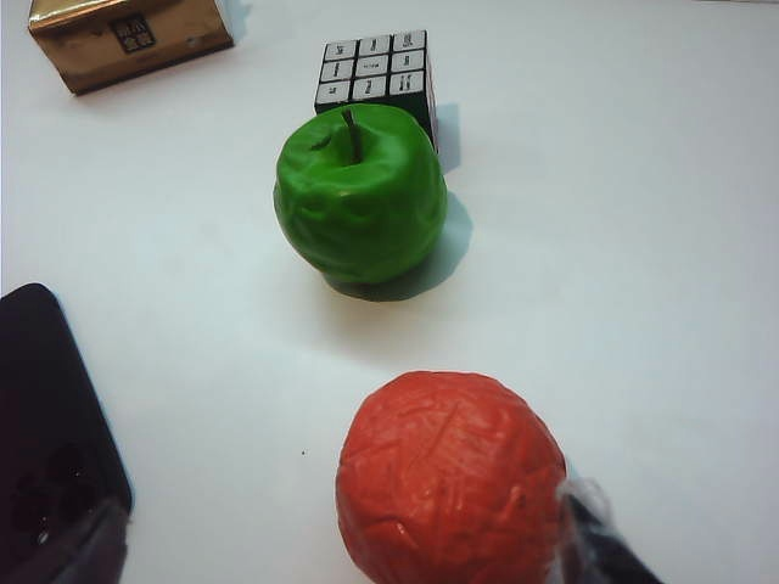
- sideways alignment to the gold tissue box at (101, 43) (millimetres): left by 221
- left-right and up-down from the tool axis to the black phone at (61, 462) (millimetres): left by 138, down by 107
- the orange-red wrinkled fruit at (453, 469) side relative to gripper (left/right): right
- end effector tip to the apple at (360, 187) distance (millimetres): 150
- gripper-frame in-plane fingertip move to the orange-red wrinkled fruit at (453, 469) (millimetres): right by 23, down by 36
